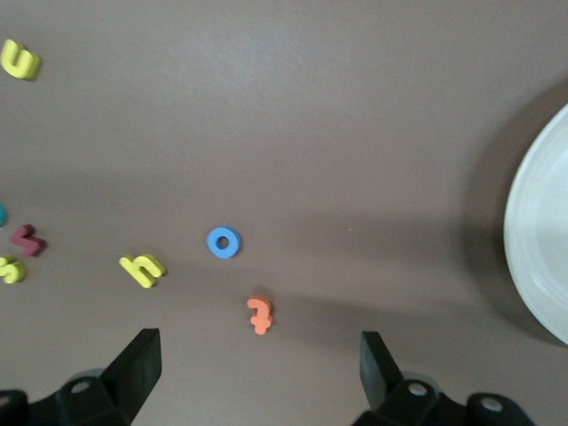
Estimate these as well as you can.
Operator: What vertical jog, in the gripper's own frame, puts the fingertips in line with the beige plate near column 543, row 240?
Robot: In the end effector's frame, the vertical correction needed to align with the beige plate near column 543, row 240 is 3.3 centimeters up.
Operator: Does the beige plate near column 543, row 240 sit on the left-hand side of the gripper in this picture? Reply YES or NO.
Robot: NO
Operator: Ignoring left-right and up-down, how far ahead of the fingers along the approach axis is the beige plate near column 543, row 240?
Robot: The forward offset of the beige plate near column 543, row 240 from the gripper's fingertips along the approach axis is 7.1 centimeters.
